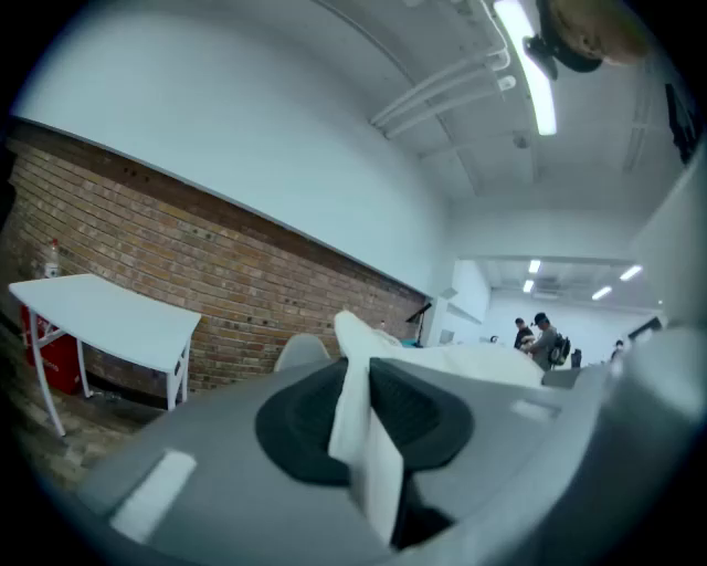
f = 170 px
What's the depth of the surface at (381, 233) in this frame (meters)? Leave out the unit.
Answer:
1.48
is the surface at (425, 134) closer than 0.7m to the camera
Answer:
no
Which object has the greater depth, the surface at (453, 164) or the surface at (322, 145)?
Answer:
surface at (453, 164)
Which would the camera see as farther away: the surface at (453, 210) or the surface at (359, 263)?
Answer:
surface at (453, 210)
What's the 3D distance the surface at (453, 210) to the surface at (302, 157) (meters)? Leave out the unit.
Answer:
2.61
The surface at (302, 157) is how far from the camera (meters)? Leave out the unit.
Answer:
0.95
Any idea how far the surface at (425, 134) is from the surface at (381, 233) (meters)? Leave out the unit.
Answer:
1.40
